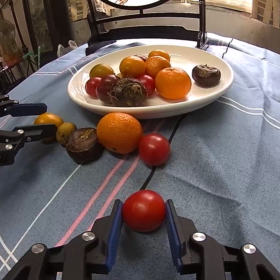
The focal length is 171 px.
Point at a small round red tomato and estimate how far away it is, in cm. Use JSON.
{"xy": [143, 210], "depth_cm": 10.7}
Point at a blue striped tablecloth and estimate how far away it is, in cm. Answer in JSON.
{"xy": [267, 166], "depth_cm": 14.0}
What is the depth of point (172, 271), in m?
0.100
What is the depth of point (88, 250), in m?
0.069
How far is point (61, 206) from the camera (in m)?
0.140
